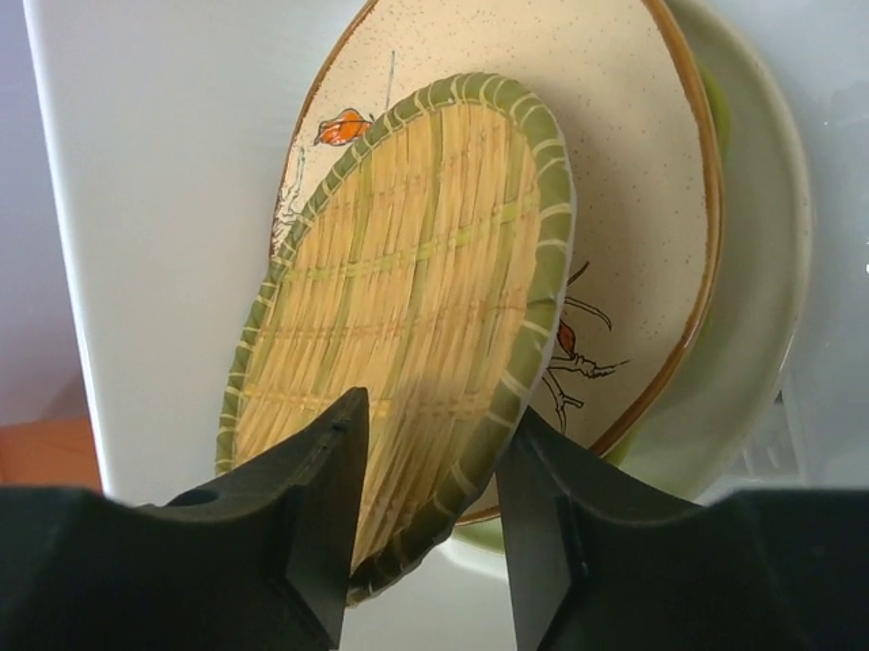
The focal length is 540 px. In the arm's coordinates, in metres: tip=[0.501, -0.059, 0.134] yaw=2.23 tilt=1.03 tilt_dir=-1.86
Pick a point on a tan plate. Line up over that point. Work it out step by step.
Tan plate: pixel (638, 163)
Where the gripper would land: (430, 400)
Offset right in the image ≈ 0.044 m
Offset up in the image ≈ 0.063 m
Image right, in the arm's axes = (cos(yaw), sin(yaw)) = (cos(2.23), sin(2.23)) = (-0.612, 0.790)
Image up, in the arm's axes = (-sin(yaw), cos(yaw)) = (-0.790, -0.612)
Move = offset right × image right + offset up × image up = 0.044 × (-0.612, 0.790) + 0.063 × (-0.790, -0.612) = (-0.077, -0.004) m
New position = tip + move = (0.501, -0.059) + (-0.077, -0.004) = (0.424, -0.063) m
Distance to move = √((-0.077)² + (-0.004)²) = 0.077 m
Already lined up (within 0.02 m)? 0.077 ≥ 0.02, so no
